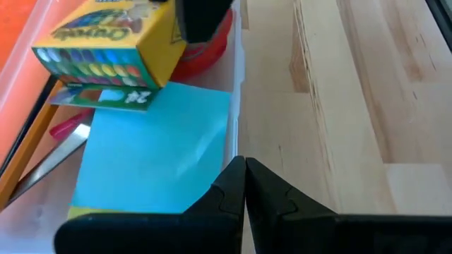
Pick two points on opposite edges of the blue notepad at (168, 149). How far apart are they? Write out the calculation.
Real span ≈ 7.4 cm
Opposite edges: (88, 140), (222, 156)
Apparent span = √((222 - 88)² + (156 - 140)²) = 135 px
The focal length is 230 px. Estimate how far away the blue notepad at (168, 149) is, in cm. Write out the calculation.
Depth = focal length × real span / apparent span = 230 × 7.4 / 135 = 12.6 cm
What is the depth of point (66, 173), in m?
0.145
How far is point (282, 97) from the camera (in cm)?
17.7
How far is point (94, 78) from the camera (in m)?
0.127
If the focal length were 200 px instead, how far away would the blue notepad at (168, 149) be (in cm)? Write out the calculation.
Depth = focal length × real span / apparent span = 200 × 7.4 / 135 = 11.0 cm
